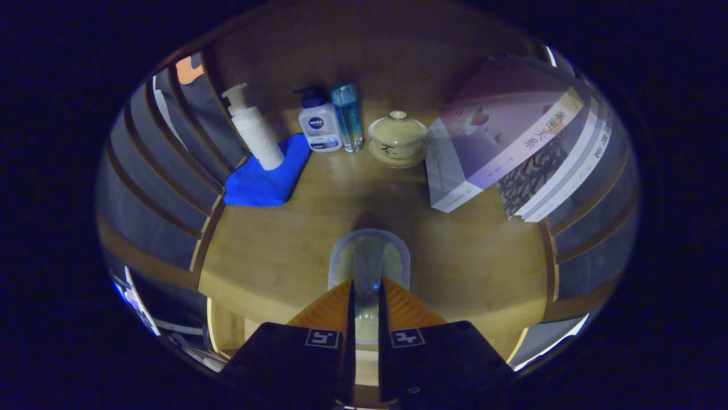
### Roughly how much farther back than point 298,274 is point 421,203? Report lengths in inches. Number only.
1.6

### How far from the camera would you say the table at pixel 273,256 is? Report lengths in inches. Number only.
7.7

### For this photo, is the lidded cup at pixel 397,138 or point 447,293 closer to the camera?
point 447,293

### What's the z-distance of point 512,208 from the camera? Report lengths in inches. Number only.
7.3

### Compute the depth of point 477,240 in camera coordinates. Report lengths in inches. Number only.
7.3

